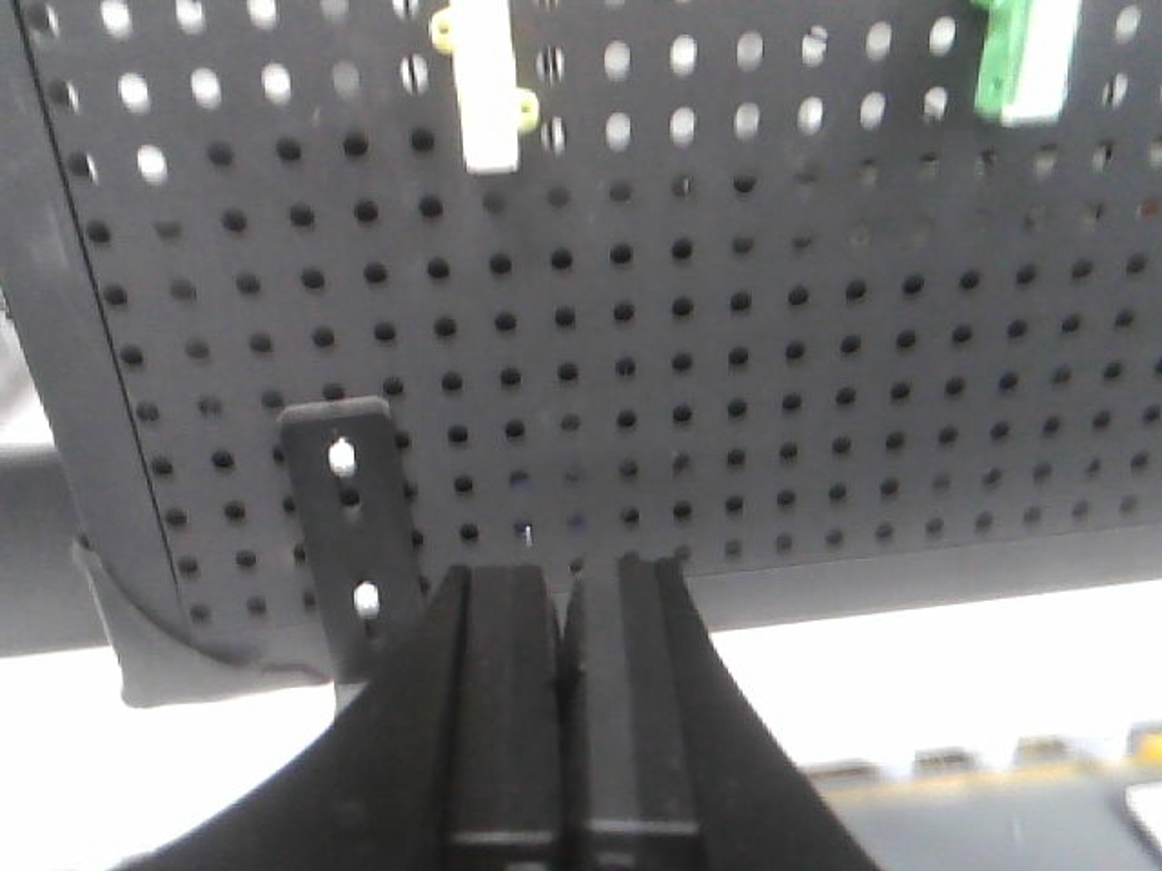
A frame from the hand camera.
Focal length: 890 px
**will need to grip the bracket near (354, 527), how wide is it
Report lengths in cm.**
approx. 3.0 cm

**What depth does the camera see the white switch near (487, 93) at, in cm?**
approx. 19.8 cm

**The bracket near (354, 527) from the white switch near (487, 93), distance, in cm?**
approx. 12.4 cm

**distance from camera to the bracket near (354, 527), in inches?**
approx. 10.0 in

